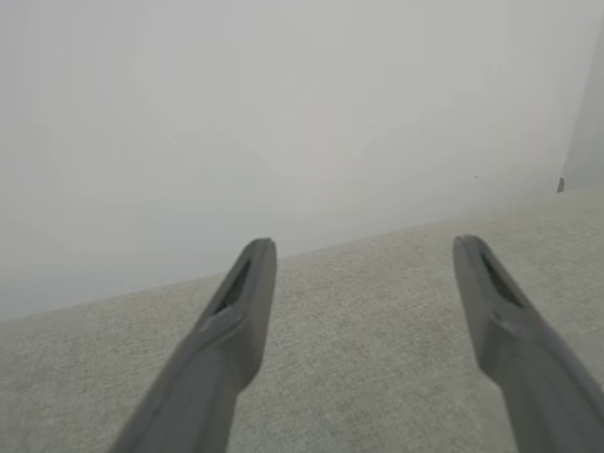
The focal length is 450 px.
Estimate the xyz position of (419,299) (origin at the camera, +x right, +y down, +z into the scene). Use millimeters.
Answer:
(63, 39, 243)

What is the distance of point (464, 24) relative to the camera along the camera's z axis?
1.414 feet

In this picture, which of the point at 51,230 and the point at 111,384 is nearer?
the point at 111,384

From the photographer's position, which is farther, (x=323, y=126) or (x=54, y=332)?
(x=323, y=126)

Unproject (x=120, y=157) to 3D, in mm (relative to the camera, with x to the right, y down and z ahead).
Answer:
(-138, -54, 364)

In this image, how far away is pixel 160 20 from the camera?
330 mm

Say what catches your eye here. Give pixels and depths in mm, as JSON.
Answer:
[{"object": "plain white wall", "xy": [153, 51], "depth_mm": 338}]

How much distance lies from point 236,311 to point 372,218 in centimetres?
41.4

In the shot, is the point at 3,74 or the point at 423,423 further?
the point at 3,74

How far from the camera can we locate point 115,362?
224 millimetres

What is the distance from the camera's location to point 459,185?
0.527 meters

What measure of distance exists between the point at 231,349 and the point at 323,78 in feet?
1.156

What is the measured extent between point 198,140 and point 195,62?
6.3 centimetres

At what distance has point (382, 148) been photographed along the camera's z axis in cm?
45.9

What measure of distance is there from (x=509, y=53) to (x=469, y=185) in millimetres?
163

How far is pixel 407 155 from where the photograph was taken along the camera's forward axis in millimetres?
476

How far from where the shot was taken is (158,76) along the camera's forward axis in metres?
0.348

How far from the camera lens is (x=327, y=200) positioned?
0.460 m
